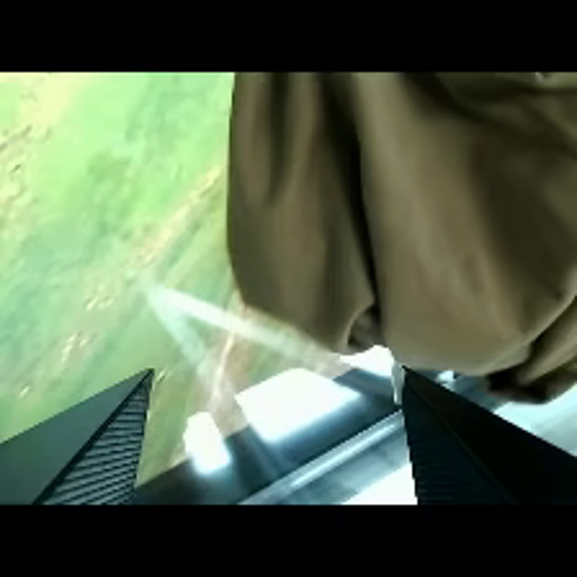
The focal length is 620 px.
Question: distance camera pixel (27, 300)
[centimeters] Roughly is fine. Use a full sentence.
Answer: The estimated depth of pixel (27, 300) from the camera is 22 centimeters.

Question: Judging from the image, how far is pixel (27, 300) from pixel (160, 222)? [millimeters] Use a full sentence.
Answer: As the crow flies, pixel (27, 300) to pixel (160, 222) is 55 millimeters.

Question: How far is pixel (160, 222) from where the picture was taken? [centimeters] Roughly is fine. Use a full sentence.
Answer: Along the camera's viewing axis, pixel (160, 222) is 23 centimeters out.

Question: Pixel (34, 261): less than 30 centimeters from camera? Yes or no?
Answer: Yes.

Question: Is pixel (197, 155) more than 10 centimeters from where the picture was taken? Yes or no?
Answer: Yes.

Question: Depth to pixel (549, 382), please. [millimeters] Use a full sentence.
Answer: In this image, the depth of pixel (549, 382) is roughly 359 millimeters.

